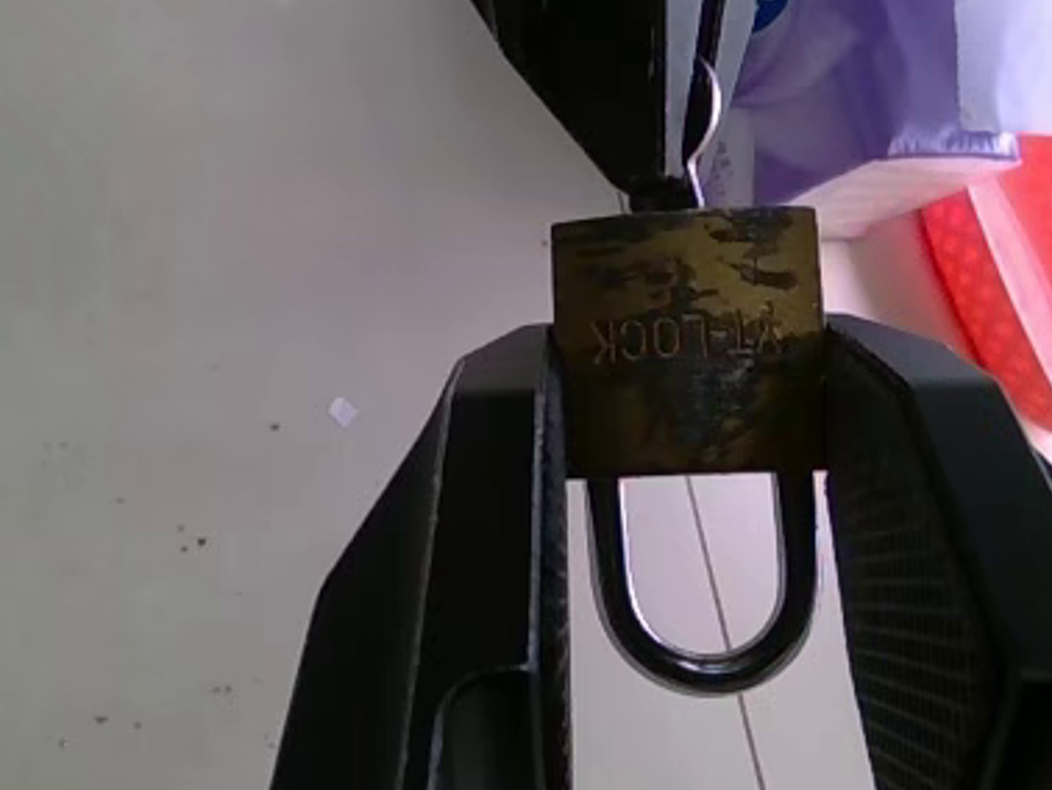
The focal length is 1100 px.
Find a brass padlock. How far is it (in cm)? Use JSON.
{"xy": [688, 310], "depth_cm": 9.5}
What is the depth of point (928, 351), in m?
0.085
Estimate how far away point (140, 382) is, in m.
0.191
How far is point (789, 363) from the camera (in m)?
0.094
